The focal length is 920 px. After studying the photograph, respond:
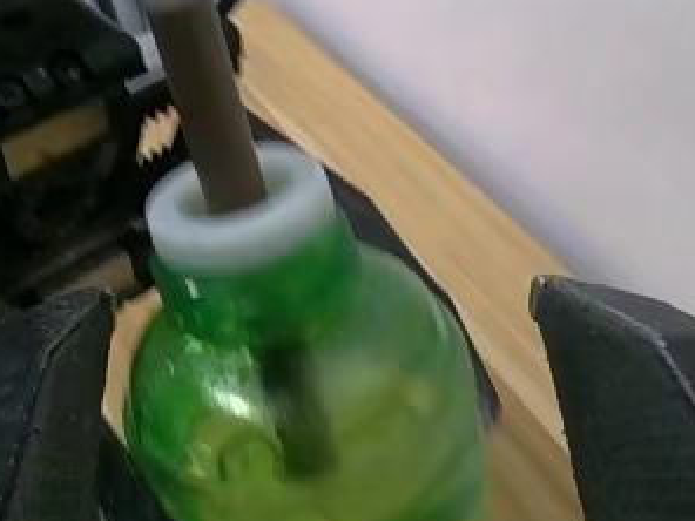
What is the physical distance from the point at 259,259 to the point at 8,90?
0.063 metres

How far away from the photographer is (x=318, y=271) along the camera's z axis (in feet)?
0.356

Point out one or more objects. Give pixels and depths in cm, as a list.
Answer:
- bottle (311, 465): 11.2 cm

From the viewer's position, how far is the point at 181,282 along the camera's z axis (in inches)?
4.27

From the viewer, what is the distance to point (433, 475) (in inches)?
4.66

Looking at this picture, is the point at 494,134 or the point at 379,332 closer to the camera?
the point at 379,332

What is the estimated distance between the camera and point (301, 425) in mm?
111

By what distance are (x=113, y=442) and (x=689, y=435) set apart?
3.04 inches

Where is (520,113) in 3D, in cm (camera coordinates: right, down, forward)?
(8.3, -7.2, 45.7)

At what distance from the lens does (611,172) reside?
1.329ft

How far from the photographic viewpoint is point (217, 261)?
10.3 cm

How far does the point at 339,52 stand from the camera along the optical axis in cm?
63.4

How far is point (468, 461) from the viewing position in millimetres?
124

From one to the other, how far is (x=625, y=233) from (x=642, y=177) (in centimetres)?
3.5

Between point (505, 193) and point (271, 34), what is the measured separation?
194 millimetres

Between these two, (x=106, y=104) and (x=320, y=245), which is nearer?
(x=320, y=245)

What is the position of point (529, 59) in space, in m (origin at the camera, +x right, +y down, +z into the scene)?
(0.083, -0.092, 0.429)

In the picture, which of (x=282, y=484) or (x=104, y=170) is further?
(x=104, y=170)
